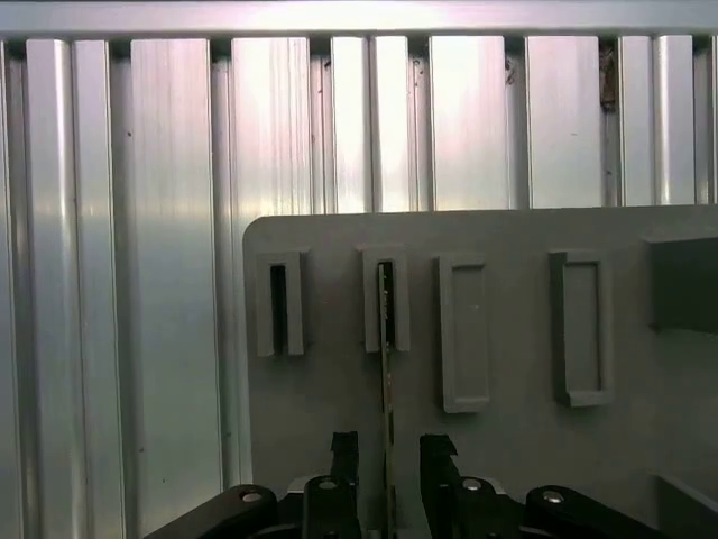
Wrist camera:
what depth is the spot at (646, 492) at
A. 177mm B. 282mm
A
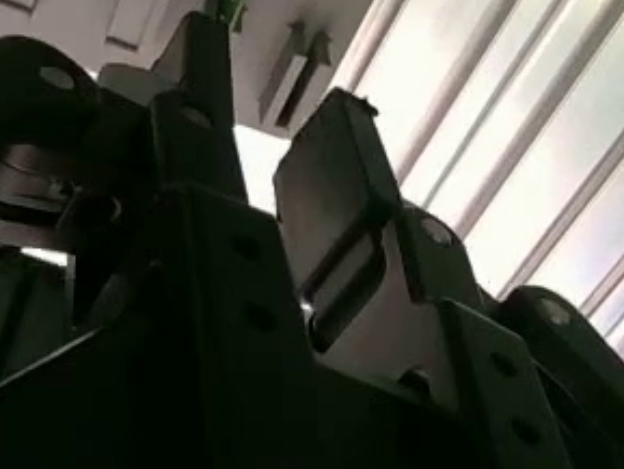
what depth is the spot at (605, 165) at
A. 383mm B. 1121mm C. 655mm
A
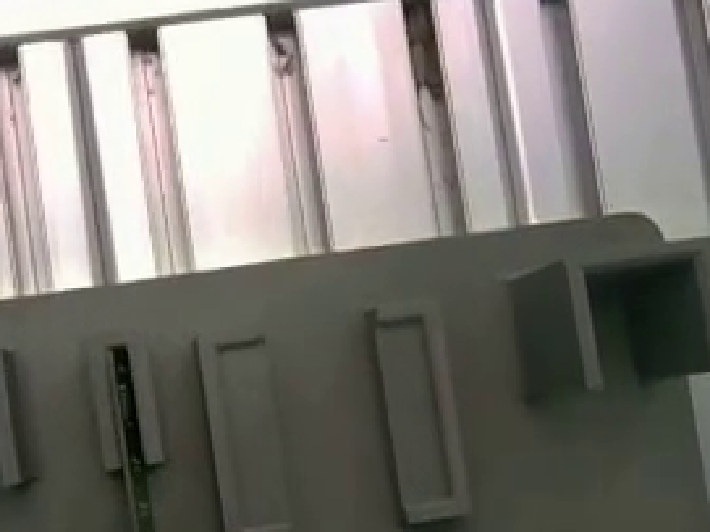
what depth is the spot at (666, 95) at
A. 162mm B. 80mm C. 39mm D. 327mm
D
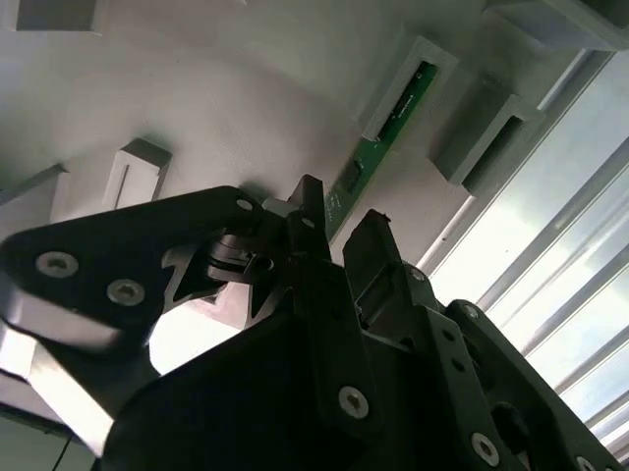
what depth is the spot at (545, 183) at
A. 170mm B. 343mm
A
